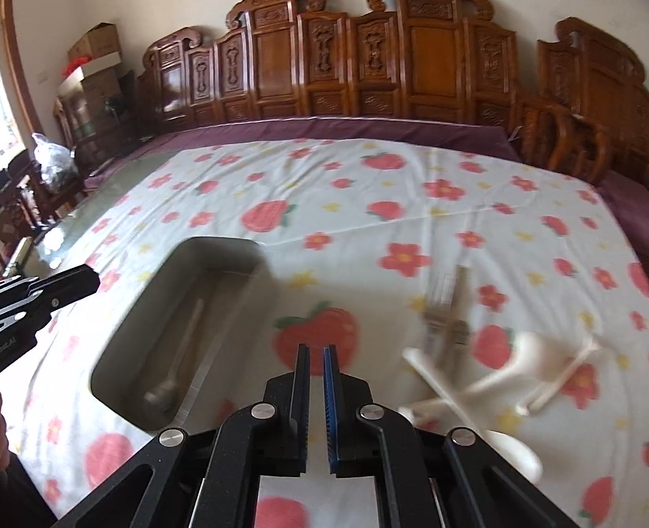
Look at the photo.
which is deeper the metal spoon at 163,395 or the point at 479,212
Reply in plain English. Out of the metal spoon at 163,395 and the point at 479,212, the one further from the camera is the point at 479,212.
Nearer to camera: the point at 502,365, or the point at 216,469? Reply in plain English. The nearer to the camera, of the point at 502,365 and the point at 216,469, is the point at 216,469.
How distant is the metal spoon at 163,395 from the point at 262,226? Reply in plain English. The distance from the point at 262,226 to the metal spoon at 163,395 is 261mm.
